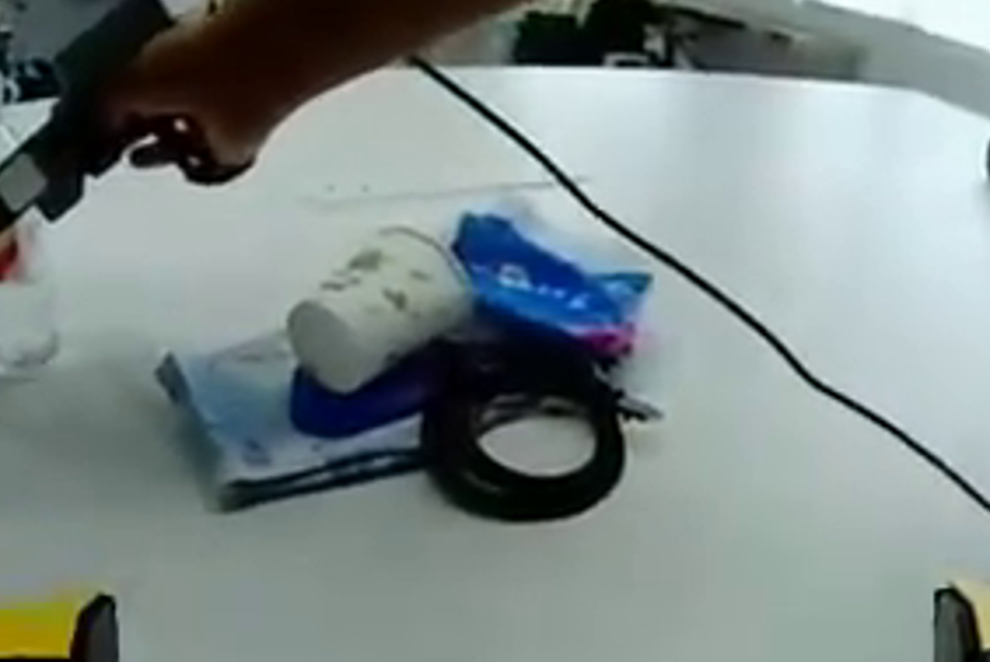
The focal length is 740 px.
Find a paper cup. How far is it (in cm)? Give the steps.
Pixel: (379, 309)
Opposite edges: (296, 355), (453, 257)
Apparent size = sqrt((453 - 296)^2 + (355 - 257)^2) = 185 px
Actual size ≈ 10.0 cm
Distance = focal length * actual size / apparent size = 740 * 10.0 / 185 = 40.0 cm
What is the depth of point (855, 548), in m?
0.32
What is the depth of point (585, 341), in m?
0.41
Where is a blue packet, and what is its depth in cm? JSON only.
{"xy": [554, 278], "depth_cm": 46.4}
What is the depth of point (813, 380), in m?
0.46
